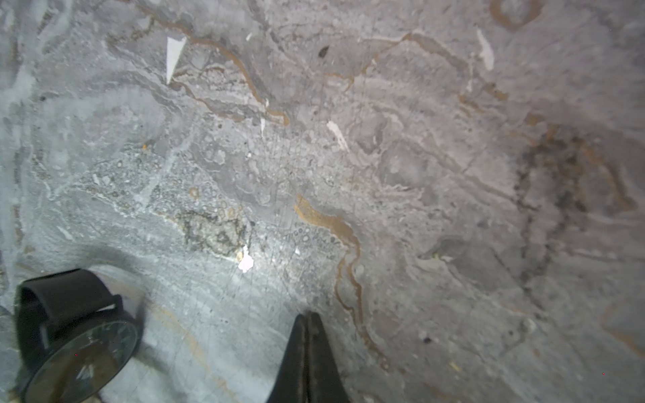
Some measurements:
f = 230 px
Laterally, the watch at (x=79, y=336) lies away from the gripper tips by 9.6 centimetres to the left.
